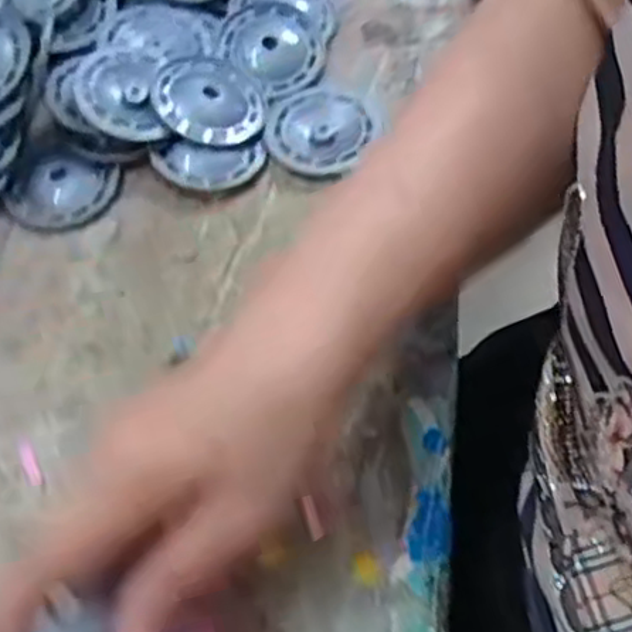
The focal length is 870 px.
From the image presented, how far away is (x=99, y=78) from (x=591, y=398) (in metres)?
0.30

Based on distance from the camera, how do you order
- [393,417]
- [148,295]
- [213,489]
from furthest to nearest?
[148,295] > [393,417] > [213,489]

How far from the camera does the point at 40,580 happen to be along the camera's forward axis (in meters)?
0.26

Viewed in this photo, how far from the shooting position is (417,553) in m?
0.34

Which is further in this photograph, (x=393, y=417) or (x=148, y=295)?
(x=148, y=295)

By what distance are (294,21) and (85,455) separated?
26.3 cm

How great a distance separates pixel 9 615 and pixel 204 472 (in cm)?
7.2

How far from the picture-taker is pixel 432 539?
0.34 metres

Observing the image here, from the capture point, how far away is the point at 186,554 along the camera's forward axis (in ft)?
0.87

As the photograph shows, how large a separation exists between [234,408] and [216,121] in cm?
23.4

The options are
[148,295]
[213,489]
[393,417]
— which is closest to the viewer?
[213,489]

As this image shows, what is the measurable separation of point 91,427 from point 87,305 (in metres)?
0.06

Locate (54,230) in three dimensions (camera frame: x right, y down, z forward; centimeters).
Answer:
(-12.6, -3.8, 44.4)

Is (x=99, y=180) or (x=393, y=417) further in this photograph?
(x=99, y=180)

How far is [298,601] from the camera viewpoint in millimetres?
327

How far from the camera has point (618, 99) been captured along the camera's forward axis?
281 mm

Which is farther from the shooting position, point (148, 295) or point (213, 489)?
point (148, 295)

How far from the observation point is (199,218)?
1.445 ft

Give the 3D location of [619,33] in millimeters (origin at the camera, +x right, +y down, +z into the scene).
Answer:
(96, -86, 288)

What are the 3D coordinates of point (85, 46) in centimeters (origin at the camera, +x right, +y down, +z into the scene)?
(-11.8, -13.4, 48.9)

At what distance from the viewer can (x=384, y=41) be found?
19.76 inches

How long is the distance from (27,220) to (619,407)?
311mm

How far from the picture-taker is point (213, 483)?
0.26 meters
